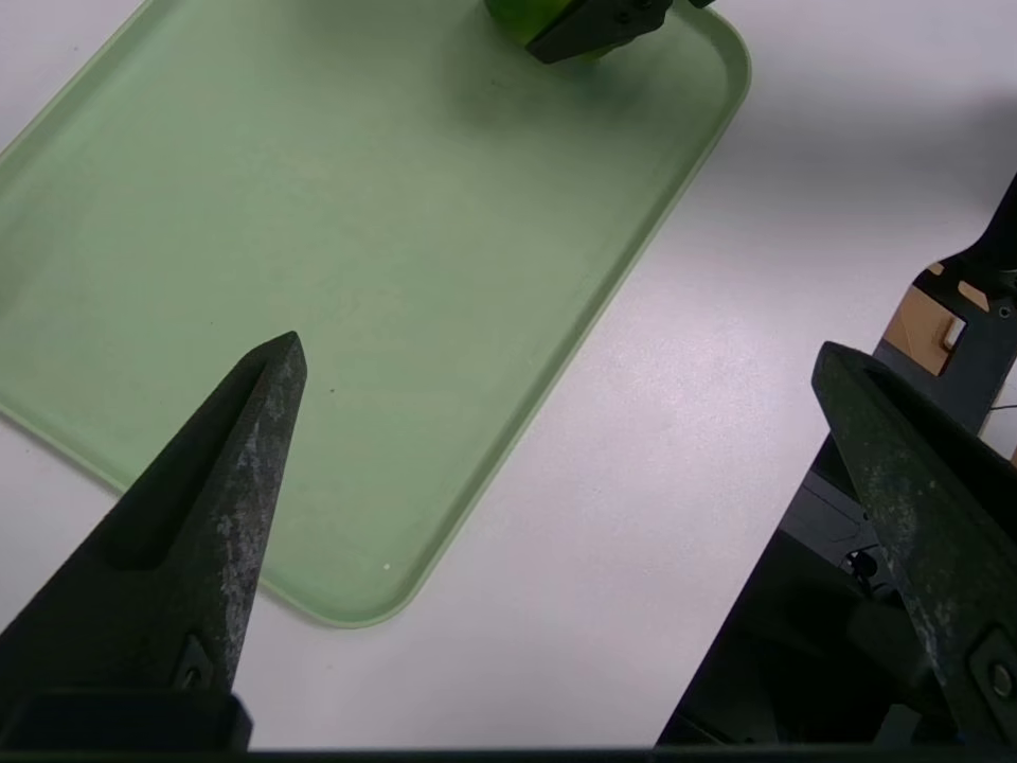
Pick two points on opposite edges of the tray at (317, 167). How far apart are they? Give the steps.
Real span ≈ 27.3 cm
Edge pixels: (105, 47), (569, 354)
Span in the image = √((569 − 105)² + (354 − 47)²) = 556 px
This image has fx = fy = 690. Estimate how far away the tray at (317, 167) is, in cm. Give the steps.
Distance from the camera = focal length × real span / span in the image = 690 × 27.3 / 556 = 33.9 cm
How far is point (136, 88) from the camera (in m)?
0.333
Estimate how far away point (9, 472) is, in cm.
30.4
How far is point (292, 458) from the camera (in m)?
0.323
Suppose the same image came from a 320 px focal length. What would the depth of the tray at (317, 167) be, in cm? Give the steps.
Distance from the camera = focal length × real span / span in the image = 320 × 27.3 / 556 = 15.7 cm
